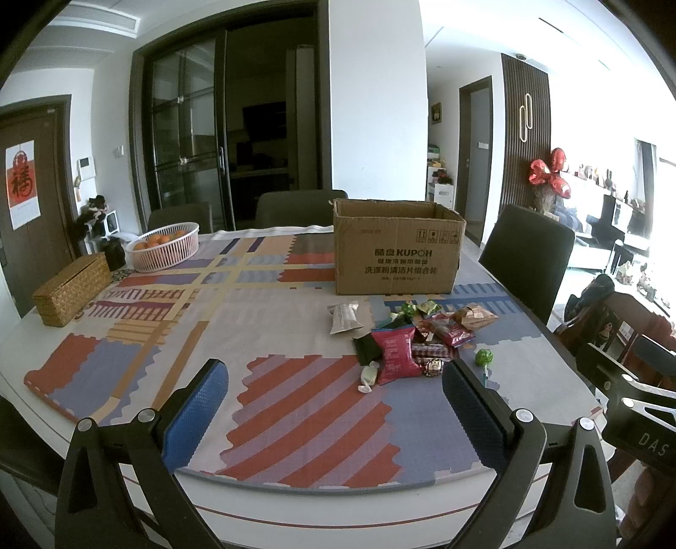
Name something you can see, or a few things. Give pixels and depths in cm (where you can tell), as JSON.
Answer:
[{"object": "woven box", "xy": [72, 289]}, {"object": "silver packet", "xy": [344, 317], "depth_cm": 38.4}, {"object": "open cardboard box", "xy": [395, 249], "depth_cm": 43.0}, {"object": "green lollipop", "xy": [483, 359], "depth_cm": 29.9}]

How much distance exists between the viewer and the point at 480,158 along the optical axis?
8.953 ft

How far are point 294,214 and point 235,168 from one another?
1.041 metres

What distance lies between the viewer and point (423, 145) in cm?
137.9

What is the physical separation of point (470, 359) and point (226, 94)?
1.996m

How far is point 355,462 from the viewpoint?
0.208 metres

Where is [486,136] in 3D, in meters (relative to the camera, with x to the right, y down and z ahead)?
(1.913, -1.908, 2.457)

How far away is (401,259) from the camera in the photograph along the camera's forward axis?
440 mm

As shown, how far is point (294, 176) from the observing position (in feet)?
5.662

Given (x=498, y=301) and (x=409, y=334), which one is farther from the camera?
(x=498, y=301)

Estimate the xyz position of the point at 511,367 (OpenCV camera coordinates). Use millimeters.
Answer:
(254, 115, 298)

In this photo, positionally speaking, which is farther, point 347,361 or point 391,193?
point 391,193

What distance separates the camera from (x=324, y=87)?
121.1 cm

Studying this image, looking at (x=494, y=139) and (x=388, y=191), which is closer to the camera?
(x=388, y=191)

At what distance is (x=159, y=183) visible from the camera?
5.227ft

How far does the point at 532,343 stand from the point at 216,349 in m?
0.506

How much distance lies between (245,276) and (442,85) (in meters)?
4.411

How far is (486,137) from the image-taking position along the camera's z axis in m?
2.472
